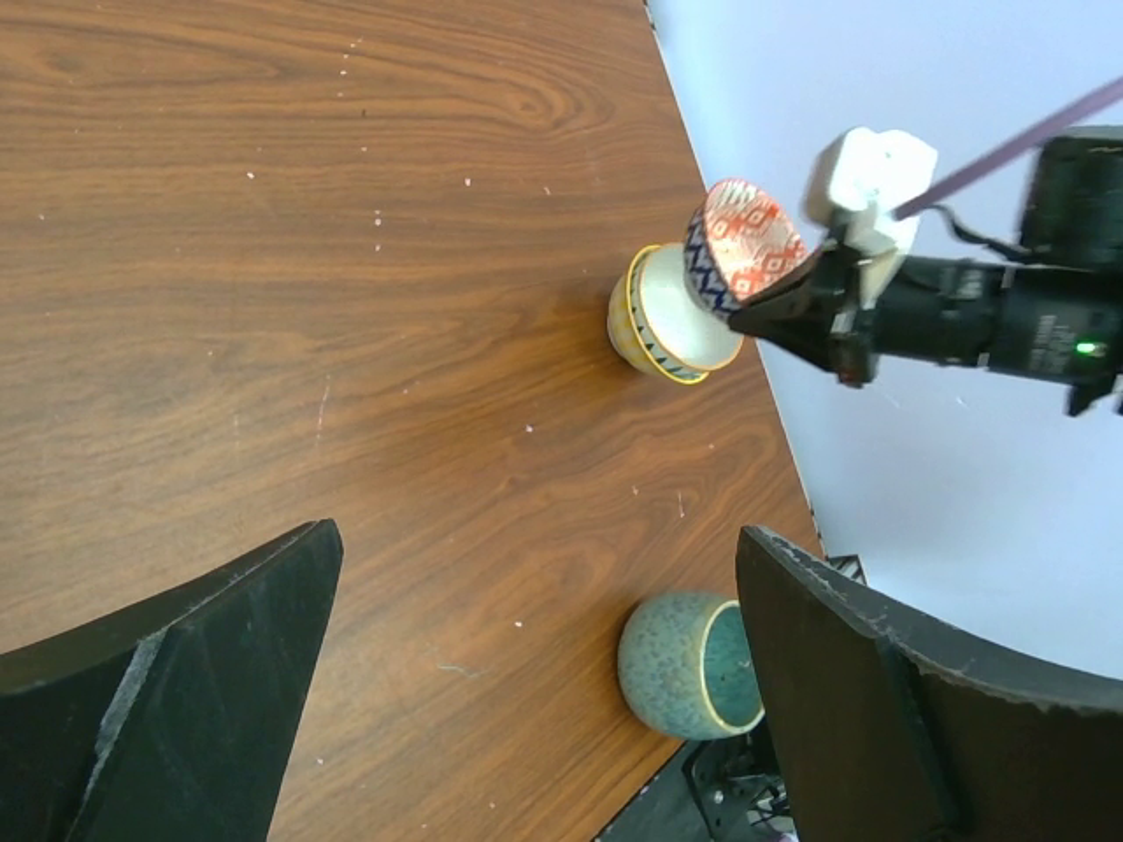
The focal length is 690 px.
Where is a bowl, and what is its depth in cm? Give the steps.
Pixel: (685, 662)
Endpoints: (667, 593), (702, 738)
Apparent size = sqrt((702 - 667)^2 + (738 - 593)^2) = 149 px
True size: about 10.1 cm
Depth = focal length * true size / apparent size = 690 * 10.1 / 149 = 46.8 cm
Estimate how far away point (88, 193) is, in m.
0.340
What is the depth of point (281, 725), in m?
0.117
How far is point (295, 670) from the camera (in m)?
0.124
